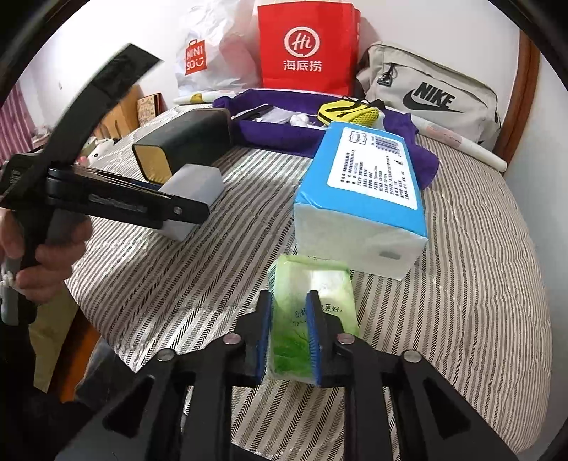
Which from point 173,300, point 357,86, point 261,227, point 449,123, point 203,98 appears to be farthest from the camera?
point 203,98

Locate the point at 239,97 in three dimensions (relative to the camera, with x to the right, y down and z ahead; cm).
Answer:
(-10.3, -30.1, 37.9)

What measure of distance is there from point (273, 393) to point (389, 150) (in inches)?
8.45

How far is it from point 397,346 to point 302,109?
0.43 metres

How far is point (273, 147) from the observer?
28.2cm

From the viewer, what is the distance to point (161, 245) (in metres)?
0.18

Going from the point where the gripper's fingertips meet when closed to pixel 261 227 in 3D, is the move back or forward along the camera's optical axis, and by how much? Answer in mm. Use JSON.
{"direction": "forward", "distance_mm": 66}

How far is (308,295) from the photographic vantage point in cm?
11.0

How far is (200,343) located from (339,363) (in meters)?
0.11

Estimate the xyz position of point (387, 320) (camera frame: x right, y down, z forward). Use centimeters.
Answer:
(7.2, 5.8, 14.0)

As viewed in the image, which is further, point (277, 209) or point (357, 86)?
point (357, 86)

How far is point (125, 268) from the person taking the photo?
0.17 meters

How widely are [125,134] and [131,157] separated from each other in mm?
767

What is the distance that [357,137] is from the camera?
0.19m

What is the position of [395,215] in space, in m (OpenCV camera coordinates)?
(0.066, -0.015, 0.122)

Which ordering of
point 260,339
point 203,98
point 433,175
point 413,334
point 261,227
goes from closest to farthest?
point 260,339 → point 413,334 → point 261,227 → point 433,175 → point 203,98

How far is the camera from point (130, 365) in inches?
4.53

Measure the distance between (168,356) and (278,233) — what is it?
14.2 cm

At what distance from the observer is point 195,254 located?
7.03 inches

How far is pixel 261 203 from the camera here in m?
0.22

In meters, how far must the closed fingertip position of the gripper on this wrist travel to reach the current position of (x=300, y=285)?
0.01

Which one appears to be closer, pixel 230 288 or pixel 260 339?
pixel 260 339

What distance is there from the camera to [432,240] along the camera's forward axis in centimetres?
18.6

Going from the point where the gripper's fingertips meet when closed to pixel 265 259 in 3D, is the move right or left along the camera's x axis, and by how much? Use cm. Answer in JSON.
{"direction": "left", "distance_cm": 2.0}

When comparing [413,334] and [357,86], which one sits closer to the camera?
[413,334]

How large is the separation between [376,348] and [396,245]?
0.07 m

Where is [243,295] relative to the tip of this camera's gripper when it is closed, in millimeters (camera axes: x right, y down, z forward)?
(-34, 4, 27)
